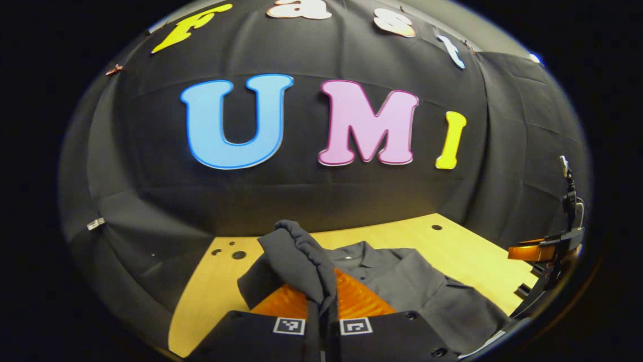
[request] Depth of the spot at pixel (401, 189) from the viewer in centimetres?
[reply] 67.4
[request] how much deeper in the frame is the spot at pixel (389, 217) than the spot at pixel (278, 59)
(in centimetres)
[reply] 32.0
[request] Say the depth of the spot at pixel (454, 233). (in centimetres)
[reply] 61.6
